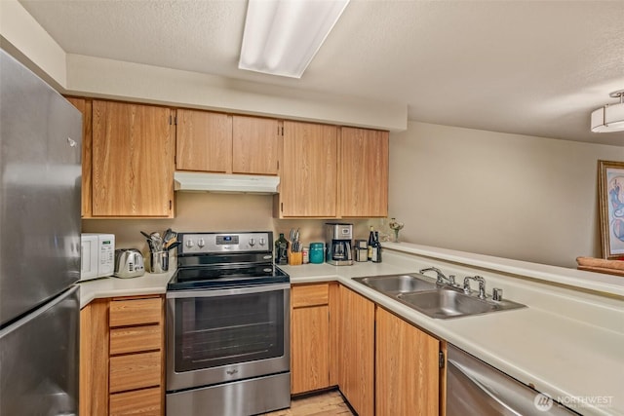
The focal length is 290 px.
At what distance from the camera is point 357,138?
2637 mm

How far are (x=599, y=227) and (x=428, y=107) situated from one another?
3.66 meters

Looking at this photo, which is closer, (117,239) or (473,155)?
(117,239)

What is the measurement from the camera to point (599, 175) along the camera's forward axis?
4.27 meters

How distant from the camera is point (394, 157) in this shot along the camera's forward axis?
315 cm

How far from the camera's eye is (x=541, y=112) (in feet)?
9.55

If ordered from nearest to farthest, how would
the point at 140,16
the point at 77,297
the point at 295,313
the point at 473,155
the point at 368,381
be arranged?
the point at 77,297, the point at 140,16, the point at 368,381, the point at 295,313, the point at 473,155

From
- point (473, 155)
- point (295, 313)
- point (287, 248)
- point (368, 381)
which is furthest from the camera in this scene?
point (473, 155)

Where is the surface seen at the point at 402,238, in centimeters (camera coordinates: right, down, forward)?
(99, 33, 319)

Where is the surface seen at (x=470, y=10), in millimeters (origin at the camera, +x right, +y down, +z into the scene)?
(764, -955, 1398)

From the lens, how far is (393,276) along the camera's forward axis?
7.16ft

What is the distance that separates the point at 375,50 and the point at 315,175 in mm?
1072

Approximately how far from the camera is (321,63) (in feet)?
6.35

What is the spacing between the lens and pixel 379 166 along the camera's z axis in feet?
8.89

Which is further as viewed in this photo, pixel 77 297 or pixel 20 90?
pixel 77 297

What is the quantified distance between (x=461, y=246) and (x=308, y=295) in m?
2.23

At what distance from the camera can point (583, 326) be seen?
1.24 m

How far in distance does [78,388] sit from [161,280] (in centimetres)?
94

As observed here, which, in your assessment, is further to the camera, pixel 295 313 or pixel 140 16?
pixel 295 313

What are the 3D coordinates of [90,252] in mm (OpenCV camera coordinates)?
(-1447, 293, 1892)

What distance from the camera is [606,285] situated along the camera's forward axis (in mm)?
1188

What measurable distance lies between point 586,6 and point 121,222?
10.2 ft

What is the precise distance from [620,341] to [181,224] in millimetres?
2638
